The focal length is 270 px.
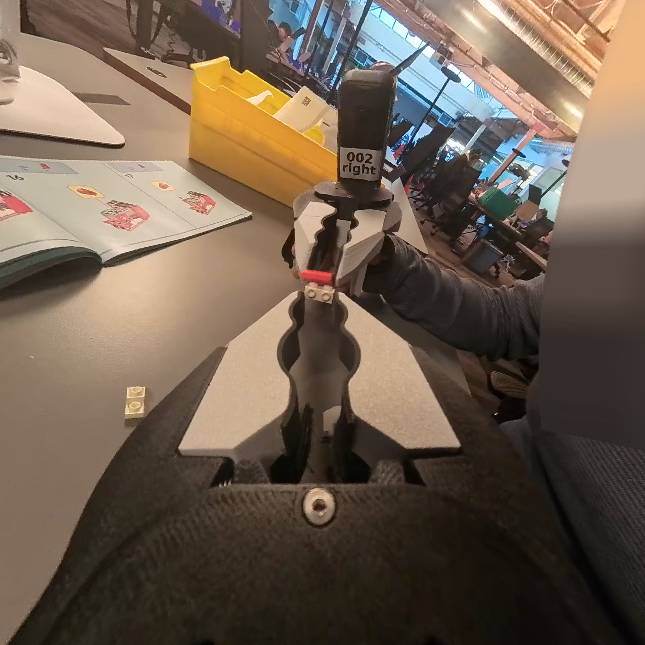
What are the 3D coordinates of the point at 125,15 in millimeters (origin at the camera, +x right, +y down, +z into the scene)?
(-2559, -3983, 3509)

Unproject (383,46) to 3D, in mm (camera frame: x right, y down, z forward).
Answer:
(1040, -4741, 4643)

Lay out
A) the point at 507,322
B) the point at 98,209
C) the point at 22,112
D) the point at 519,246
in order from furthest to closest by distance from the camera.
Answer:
the point at 519,246 > the point at 507,322 > the point at 22,112 > the point at 98,209

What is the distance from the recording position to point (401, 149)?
178.15 inches

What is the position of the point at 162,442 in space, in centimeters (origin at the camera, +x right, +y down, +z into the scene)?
(-3.8, 2.9, 6.5)

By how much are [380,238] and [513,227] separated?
4860mm

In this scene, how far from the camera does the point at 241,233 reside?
30.9 cm

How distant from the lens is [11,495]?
4.00 inches

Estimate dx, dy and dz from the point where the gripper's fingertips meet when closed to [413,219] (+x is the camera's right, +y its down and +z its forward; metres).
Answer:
(0.279, -0.301, 0.681)

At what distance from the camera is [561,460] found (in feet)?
0.79

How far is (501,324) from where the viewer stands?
360 mm

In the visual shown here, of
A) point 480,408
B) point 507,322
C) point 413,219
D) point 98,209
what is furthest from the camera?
point 413,219

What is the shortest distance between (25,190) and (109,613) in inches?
11.03

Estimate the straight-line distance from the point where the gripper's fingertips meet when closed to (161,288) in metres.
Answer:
0.13

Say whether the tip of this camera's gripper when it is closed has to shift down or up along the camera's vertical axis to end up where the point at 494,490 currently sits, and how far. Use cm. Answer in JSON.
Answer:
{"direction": "down", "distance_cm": 5.0}

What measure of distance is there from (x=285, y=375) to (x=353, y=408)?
0.02 meters

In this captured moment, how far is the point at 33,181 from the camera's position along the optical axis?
207 mm

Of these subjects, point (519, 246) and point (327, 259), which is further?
point (519, 246)

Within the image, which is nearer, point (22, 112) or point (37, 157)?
point (37, 157)

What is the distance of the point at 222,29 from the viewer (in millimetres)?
2269

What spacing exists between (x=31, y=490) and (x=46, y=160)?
271 mm

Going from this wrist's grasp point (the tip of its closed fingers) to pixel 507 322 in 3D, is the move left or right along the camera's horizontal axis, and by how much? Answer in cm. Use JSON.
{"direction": "right", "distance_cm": 24.8}

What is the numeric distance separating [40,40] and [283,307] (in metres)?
0.66

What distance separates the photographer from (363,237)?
186mm

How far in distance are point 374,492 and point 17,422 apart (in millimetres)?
154

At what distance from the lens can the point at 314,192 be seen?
0.832 ft

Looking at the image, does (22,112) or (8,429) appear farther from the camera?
(22,112)
